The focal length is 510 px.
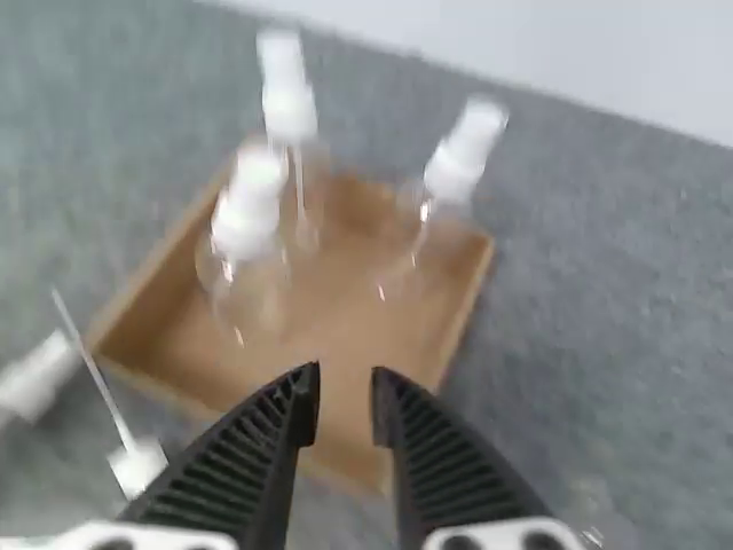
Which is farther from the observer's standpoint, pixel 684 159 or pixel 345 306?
pixel 684 159

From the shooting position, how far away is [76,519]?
281mm

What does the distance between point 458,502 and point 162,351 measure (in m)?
0.302

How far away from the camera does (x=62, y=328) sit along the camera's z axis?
34.9cm

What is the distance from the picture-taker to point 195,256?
0.351 metres

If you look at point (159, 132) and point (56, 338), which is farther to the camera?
point (159, 132)

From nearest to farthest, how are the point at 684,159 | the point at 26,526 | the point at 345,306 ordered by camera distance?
the point at 26,526, the point at 345,306, the point at 684,159

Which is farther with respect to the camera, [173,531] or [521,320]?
[521,320]

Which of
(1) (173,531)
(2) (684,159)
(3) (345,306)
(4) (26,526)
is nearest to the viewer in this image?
(1) (173,531)

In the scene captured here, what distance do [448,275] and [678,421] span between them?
18.8cm

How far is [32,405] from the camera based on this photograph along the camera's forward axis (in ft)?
0.970

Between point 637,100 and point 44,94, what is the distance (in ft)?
1.825

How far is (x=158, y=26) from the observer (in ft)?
1.656

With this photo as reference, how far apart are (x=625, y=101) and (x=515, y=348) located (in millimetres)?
317

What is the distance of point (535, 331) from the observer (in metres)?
0.382

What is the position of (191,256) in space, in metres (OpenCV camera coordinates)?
(-0.125, -0.013, 0.350)

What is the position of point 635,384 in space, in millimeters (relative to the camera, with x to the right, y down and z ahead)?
(184, 77, 369)

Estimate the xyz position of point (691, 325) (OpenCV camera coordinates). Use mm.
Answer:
(241, 38, 399)

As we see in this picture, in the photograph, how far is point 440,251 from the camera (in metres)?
0.380

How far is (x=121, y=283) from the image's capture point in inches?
14.64

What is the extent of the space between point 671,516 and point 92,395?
0.370m

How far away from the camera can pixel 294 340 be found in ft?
1.190

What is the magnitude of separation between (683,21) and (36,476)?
59.5cm
